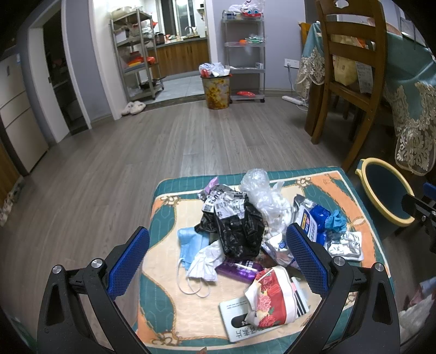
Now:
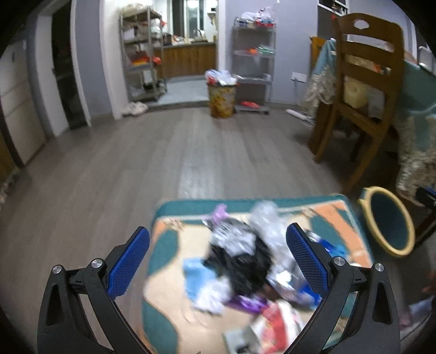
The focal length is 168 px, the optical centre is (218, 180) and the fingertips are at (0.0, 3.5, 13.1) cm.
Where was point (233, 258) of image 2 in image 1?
[223, 222]
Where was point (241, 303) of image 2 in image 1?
[236, 270]
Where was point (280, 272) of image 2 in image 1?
[273, 236]
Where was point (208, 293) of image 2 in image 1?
[202, 261]
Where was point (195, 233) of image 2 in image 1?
[190, 205]
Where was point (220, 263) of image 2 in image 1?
[212, 228]
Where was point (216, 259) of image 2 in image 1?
[208, 224]
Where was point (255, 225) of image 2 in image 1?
[246, 191]
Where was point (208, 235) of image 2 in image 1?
[201, 206]
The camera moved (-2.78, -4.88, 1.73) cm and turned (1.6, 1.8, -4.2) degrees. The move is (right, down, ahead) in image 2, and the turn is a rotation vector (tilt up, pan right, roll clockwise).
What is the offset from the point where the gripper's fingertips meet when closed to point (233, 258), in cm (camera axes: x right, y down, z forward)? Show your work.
Match in image 1: (223, 222)
Lens distortion: too large to triangulate
Estimated depth ≈ 24.1 cm
Right of the camera ≈ 2.3 cm
Down from the camera ≈ 12.3 cm
Offset = (right, down, depth) - fingertips = (2.3, 12.3, 24.1) - (0.0, 3.5, 13.1) = (2.3, 8.8, 11.0) cm
Between the fingers? no
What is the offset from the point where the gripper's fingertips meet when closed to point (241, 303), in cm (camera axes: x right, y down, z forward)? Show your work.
Match in image 1: (236, 270)
Lens distortion: too large to triangulate
Estimated depth ≈ 21.4 cm
Right of the camera ≈ 3.8 cm
Down from the camera ≈ 19.9 cm
Offset = (right, down, depth) - fingertips = (3.8, 19.9, 21.4) - (0.0, 3.5, 13.1) = (3.8, 16.4, 8.3) cm
Between the fingers? no
